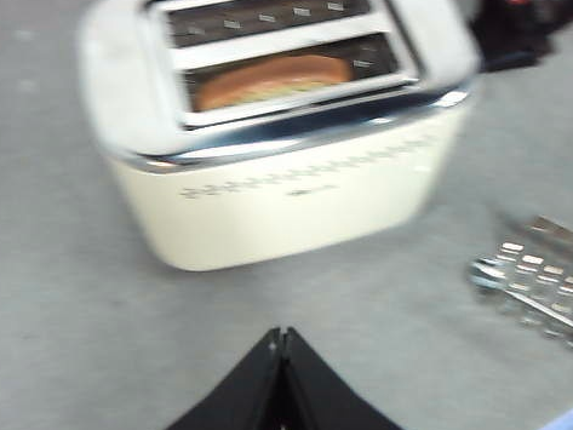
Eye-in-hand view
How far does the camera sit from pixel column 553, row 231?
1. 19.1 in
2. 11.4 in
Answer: 1. 19.1 in
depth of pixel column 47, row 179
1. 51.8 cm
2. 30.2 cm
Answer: 1. 51.8 cm
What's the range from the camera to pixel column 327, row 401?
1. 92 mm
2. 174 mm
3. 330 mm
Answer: 1. 92 mm
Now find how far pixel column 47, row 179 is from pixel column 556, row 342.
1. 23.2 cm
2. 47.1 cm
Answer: 2. 47.1 cm
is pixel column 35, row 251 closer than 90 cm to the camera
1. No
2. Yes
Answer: 2. Yes
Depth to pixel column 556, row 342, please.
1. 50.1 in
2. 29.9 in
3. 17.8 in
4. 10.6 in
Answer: 3. 17.8 in
